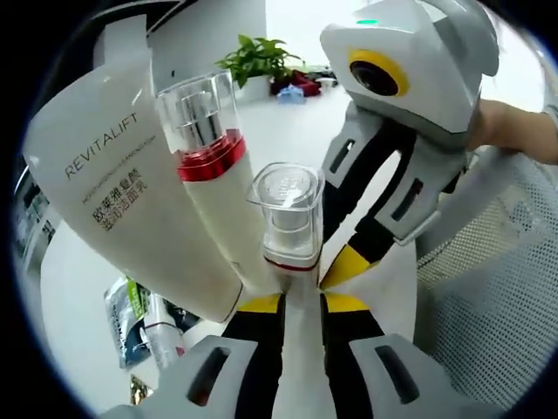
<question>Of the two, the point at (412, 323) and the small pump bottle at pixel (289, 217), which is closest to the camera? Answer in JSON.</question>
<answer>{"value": "small pump bottle at pixel (289, 217)"}</answer>
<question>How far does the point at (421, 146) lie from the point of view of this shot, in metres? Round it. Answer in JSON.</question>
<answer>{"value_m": 0.08}</answer>
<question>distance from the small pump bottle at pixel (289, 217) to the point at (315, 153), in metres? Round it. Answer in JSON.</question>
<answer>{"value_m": 0.28}</answer>
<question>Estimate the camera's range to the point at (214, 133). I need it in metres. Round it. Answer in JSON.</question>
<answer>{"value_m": 0.08}</answer>
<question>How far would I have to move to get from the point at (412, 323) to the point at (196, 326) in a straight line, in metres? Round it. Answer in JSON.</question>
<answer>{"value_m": 0.20}</answer>
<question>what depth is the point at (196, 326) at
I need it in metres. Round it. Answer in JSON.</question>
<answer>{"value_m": 0.13}</answer>
